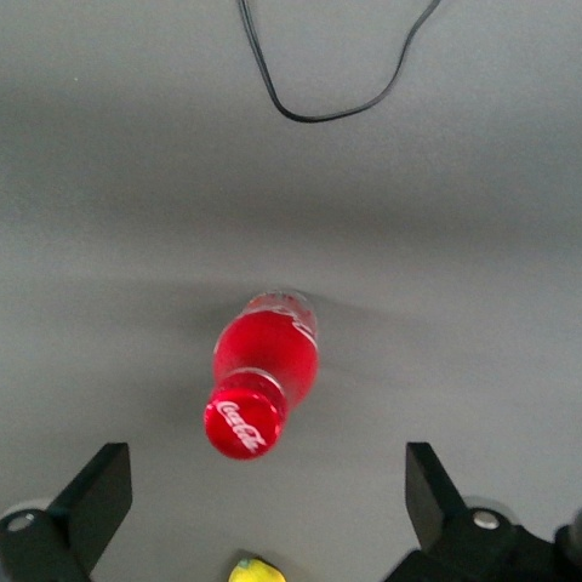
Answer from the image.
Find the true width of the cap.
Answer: 26 mm
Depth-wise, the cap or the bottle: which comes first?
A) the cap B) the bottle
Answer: A
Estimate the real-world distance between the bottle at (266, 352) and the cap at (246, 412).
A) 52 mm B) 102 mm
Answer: A
